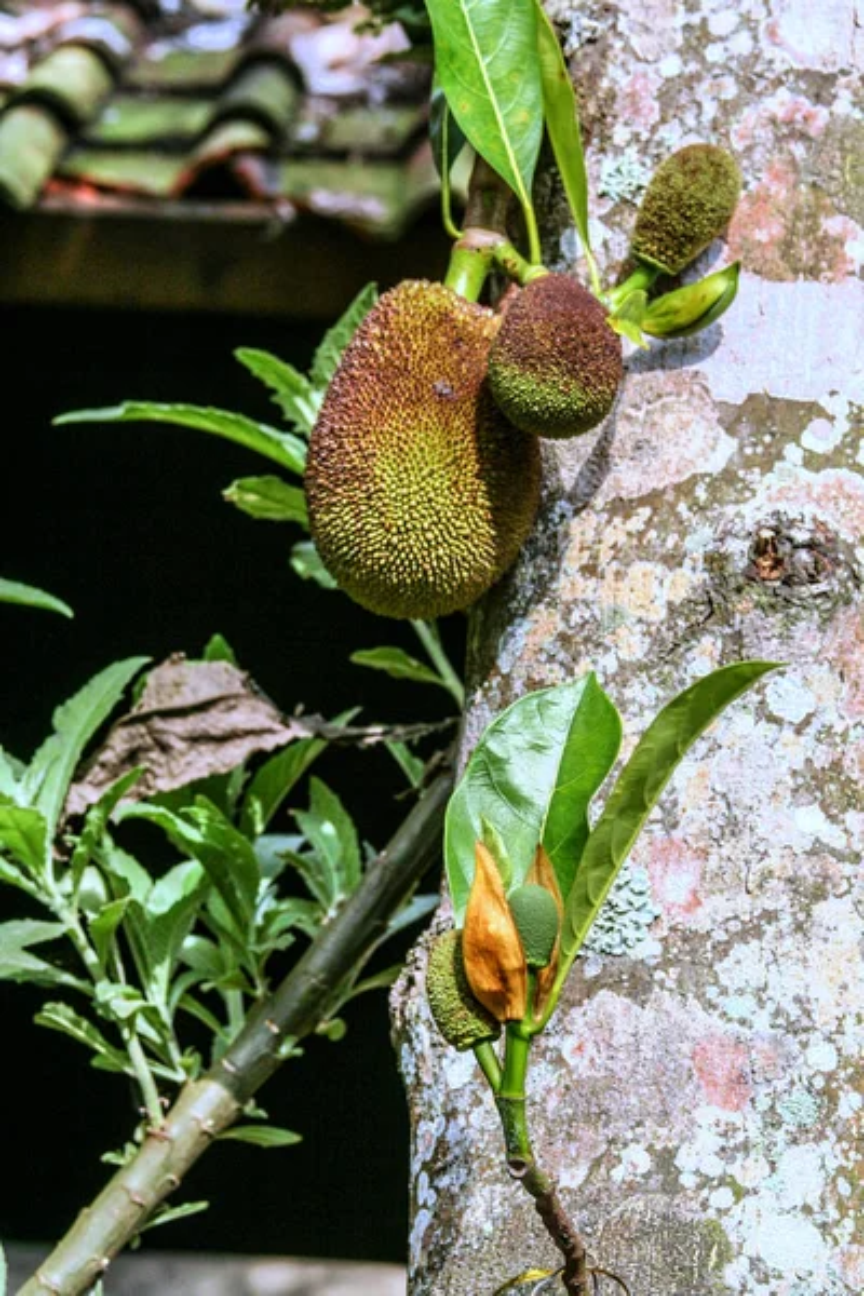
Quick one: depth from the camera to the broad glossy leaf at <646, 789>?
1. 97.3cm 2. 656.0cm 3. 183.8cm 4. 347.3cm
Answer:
1.
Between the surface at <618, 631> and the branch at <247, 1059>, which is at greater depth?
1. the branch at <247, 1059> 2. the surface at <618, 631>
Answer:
1.
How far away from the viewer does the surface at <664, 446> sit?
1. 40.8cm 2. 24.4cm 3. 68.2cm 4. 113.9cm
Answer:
4.
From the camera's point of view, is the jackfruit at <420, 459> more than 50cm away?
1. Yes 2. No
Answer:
1.
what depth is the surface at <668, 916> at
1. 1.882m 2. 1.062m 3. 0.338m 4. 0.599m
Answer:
2.
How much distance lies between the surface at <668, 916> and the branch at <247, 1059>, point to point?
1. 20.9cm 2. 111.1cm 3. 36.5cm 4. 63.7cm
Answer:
3.
